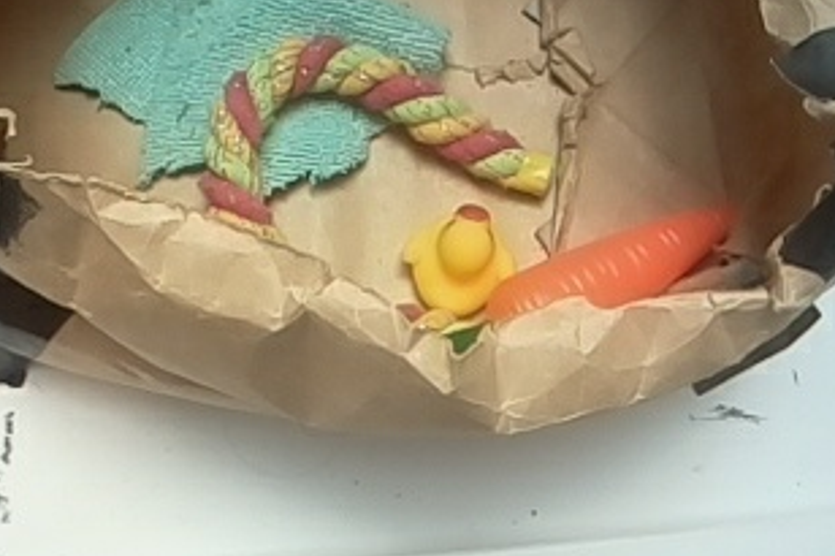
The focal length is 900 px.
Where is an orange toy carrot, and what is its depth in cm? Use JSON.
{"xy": [622, 261], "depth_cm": 26.5}
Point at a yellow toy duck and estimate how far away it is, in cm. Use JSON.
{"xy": [462, 261], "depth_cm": 27.6}
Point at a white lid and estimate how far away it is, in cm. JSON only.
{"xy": [359, 508], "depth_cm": 28.5}
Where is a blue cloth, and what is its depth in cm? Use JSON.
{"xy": [239, 55], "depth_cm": 28.9}
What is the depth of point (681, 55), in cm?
29.1
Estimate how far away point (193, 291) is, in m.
0.174
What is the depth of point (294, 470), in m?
0.286
